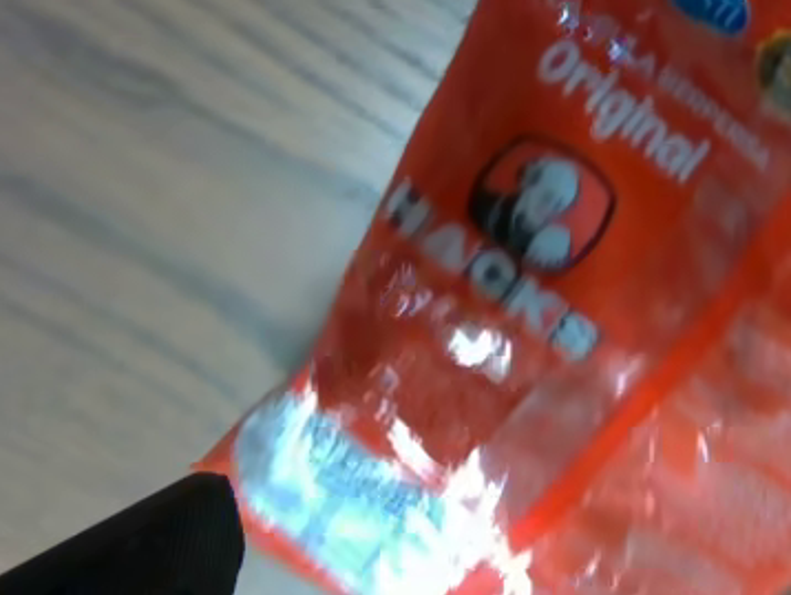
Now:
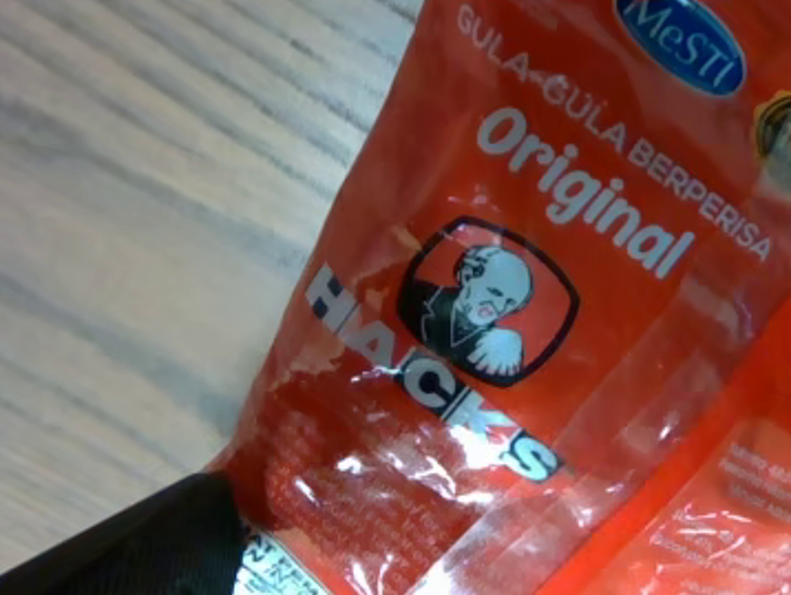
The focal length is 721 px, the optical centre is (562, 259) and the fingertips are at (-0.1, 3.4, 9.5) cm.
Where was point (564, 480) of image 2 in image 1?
[603, 353]
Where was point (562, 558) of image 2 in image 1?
[599, 422]
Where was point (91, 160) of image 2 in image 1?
[187, 108]
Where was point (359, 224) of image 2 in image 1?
[436, 144]
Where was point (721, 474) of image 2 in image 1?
[729, 349]
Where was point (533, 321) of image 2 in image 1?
[579, 219]
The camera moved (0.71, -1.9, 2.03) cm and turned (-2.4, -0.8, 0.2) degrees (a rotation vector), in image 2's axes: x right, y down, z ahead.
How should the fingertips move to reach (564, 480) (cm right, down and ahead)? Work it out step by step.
Same point in image 1: (603, 353)
Lens distortion: small
Corrected for the turn = (603, 353) rotated by (2.4, 0.8, -0.2) degrees = (613, 322)
Shift in y = 322 - 480 = -158 px
Pixels from centre = 322 - 259 = 63 px
Depth = (focal length * move down - pixels from centre * move ahead) / shift = (721 * (-1.9) - 63 * 2.03) / (-158) = (-1369.9 - 127.89) / (-158) = -1497.79 / (-158) = 9.5 cm
Right of the camera = (x - centre x) * depth / focal length = (564 - 562) * 9.5 / 721 = 0.0 cm
Down from the camera = (y - centre y) * depth / focal length = (480 - 259) * 9.5 / 721 = 2.9 cm
From the fingertips = (right, down, depth) - fingertips = (0.0, 2.9, 9.5) - (-0.1, 3.4, 9.5) = (0.1, -0.5, 0.0) cm
Between the fingers? yes
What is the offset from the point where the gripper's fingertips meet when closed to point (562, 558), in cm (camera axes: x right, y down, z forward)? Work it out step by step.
Same point in image 1: (599, 422)
Lens distortion: small
Corrected for the turn = (599, 422) rotated by (2.4, 0.8, -0.2) degrees = (609, 391)
Shift in y = 391 - 558 = -167 px
Pixels from centre = 391 - 259 = 132 px
Depth = (focal length * move down - pixels from centre * move ahead) / shift = (721 * (-1.9) - 132 * 2.03) / (-167) = (-1369.9 - 267.96) / (-167) = -1637.86 / (-167) = 9.8 cm
Right of the camera = (x - centre x) * depth / focal length = (562 - 562) * 9.8 / 721 = 0.0 cm
Down from the camera = (y - centre y) * depth / focal length = (558 - 259) * 9.8 / 721 = 4.1 cm
From the fingertips = (right, down, depth) - fingertips = (0.0, 4.1, 9.8) - (-0.1, 3.4, 9.5) = (0.1, 0.7, 0.3) cm
Between the fingers? yes
